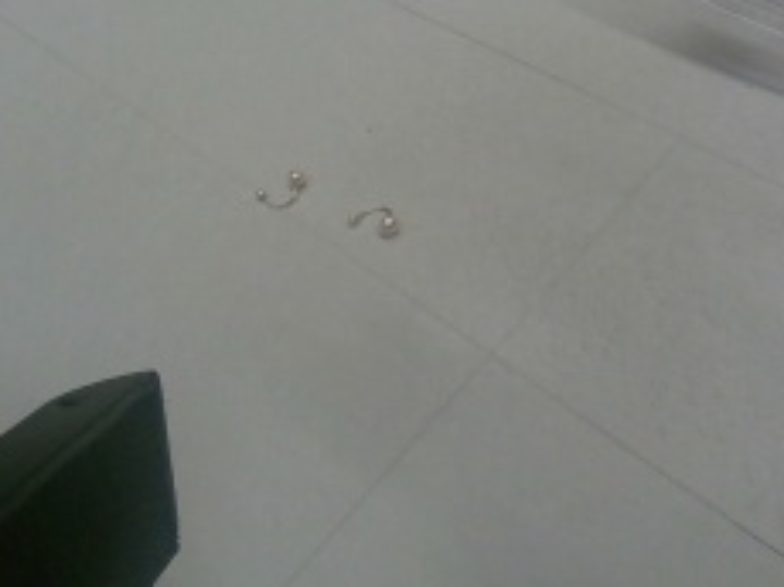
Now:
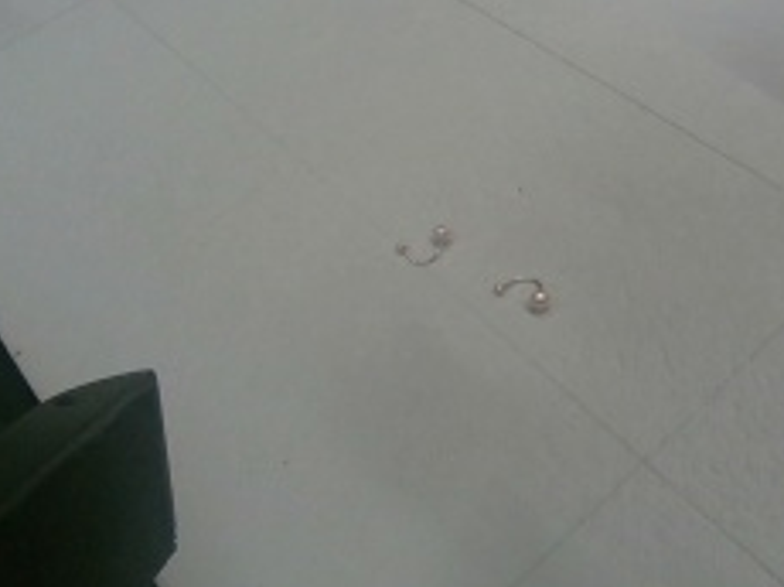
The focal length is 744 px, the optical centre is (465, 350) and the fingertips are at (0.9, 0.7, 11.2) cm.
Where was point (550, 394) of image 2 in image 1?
[404, 307]
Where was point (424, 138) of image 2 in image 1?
[275, 92]
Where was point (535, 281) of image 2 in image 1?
[384, 209]
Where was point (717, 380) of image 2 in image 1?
[552, 275]
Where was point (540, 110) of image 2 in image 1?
[381, 55]
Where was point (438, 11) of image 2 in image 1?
out of view
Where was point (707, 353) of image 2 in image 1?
[542, 253]
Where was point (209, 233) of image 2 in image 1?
[80, 206]
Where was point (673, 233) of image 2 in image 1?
[507, 151]
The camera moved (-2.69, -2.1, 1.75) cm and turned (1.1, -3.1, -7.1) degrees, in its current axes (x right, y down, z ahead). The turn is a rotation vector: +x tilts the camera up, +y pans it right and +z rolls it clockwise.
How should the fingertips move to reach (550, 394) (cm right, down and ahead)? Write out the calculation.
Same point in image 1: (404, 307)
Lens distortion: small
Corrected for the turn = (404, 307) rotated by (-1.1, 3.1, 7.1) degrees = (449, 317)
Disparity in x = 449 - 550 = -101 px
Pixels from centre = 449 - 465 = -16 px
Depth = (focal length * move right - pixels from centre * move ahead) / disparity = (744 * (-2.69) - (-16) * 1.75) / (-101) = (-2001.36 - (-28)) / (-101) = -1973.36 / (-101) = 19.5 cm
Right of the camera = (x - centre x) * depth / focal length = (550 - 465) * 19.5 / 744 = 2.2 cm
Down from the camera = (y - centre y) * depth / focal length = (394 - 350) * 19.5 / 744 = 1.2 cm
From the fingertips = (right, down, depth) - fingertips = (2.2, 1.2, 19.5) - (0.9, 0.7, 11.2) = (1.3, 0.5, 8.3) cm
Between the fingers? no
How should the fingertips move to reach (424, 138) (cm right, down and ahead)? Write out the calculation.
Same point in image 1: (275, 92)
Lens distortion: small
Corrected for the turn = (275, 92) rotated by (-1.1, 3.1, 7.1) degrees = (350, 92)
Disparity in x = 350 - 424 = -74 px
Pixels from centre = 350 - 465 = -115 px
Depth = (focal length * move right - pixels from centre * move ahead) / disparity = (744 * (-2.69) - (-115) * 1.75) / (-74) = (-2001.36 - (-201.25)) / (-74) = -1800.11 / (-74) = 24.3 cm
Right of the camera = (x - centre x) * depth / focal length = (424 - 465) * 24.3 / 744 = -1.3 cm
Down from the camera = (y - centre y) * depth / focal length = (138 - 350) * 24.3 / 744 = -6.9 cm
From the fingertips = (right, down, depth) - fingertips = (-1.3, -6.9, 24.3) - (0.9, 0.7, 11.2) = (-2.2, -7.6, 13.1) cm
Between the fingers? no
